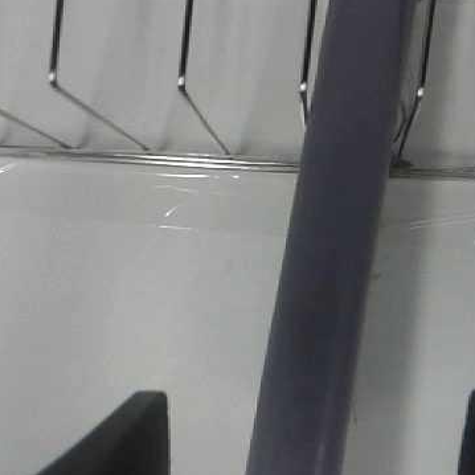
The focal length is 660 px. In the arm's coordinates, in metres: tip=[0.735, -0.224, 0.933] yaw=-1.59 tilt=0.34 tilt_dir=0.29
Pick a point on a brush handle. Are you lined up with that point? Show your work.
Brush handle: pixel (322, 306)
Where the gripper would land: (338, 358)
Error right in the picture ≈ -0.005 m
Error up in the picture ≈ 0.017 m
Picture right, in the arm's axes = (cos(yaw), sin(yaw)) = (cos(-1.59), sin(-1.59)) = (-0.019, -1.000)
Picture up, in the arm's axes = (-sin(yaw), cos(yaw)) = (1.000, -0.019)
Move = error right × picture right + error up × picture up = -0.005 × (-0.019, -1.000) + 0.017 × (1.000, -0.019) = (0.017, 0.005) m
Goal = tip + move = (0.735, -0.224) + (0.017, 0.005) = (0.752, -0.219) m
Length of the move = √(0.017² + 0.005²) = 0.018 m
Lined up (within 0.02 m)? 0.018 < 0.02, so yes
